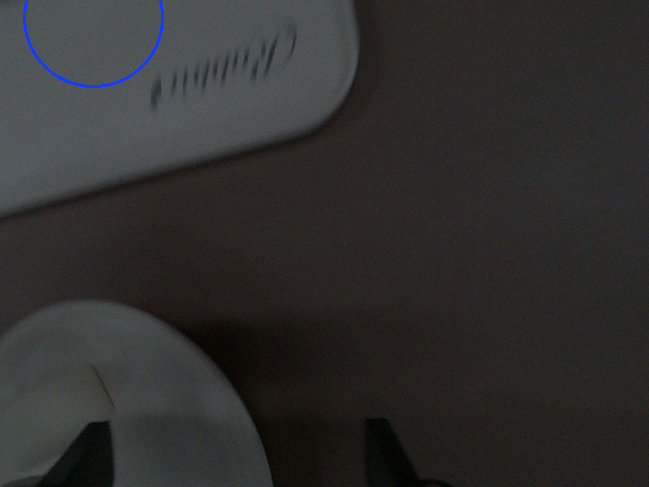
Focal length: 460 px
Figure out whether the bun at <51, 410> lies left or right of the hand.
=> left
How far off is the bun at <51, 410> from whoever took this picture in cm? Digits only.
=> 21.5
